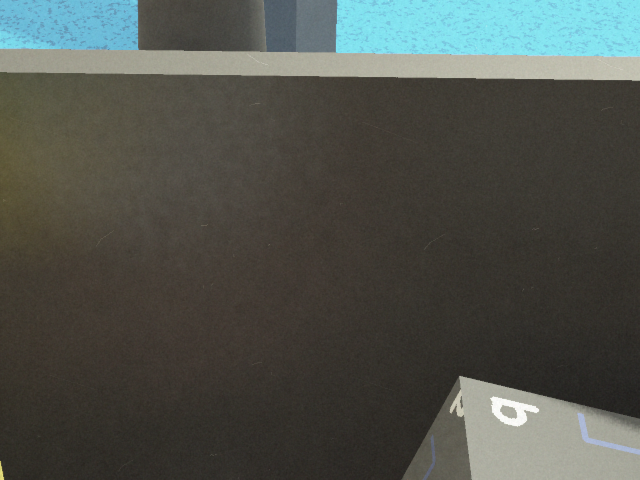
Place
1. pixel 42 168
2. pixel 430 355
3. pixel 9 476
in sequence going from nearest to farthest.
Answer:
pixel 42 168, pixel 430 355, pixel 9 476

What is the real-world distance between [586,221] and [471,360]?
45 millimetres

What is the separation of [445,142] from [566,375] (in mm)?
72

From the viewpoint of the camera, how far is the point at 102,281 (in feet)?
1.000

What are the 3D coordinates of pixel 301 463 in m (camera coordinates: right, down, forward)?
(-0.004, 0.054, 0.341)

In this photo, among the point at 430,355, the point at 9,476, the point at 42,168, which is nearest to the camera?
the point at 42,168

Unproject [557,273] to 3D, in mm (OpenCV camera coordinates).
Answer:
(51, 7, 305)

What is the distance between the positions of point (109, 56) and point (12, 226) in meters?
0.044

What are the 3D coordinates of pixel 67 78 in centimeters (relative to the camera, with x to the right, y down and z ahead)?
(-4.9, -3.1, 27.3)

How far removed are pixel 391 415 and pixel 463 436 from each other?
6.6 centimetres

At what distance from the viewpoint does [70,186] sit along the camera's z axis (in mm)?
289

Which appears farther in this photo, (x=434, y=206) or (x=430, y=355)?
(x=430, y=355)

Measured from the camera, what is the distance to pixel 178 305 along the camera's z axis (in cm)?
30.9

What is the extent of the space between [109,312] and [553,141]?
103mm

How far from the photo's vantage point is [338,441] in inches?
13.23

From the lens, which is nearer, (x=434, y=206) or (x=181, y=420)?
(x=434, y=206)

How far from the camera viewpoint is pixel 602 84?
27.5 centimetres

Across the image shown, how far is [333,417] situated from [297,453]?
1.5 centimetres

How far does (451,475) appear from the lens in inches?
10.52

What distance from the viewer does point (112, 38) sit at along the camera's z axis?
1.970 meters

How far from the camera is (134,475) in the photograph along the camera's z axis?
34.3 cm

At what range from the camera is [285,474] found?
34.3 cm
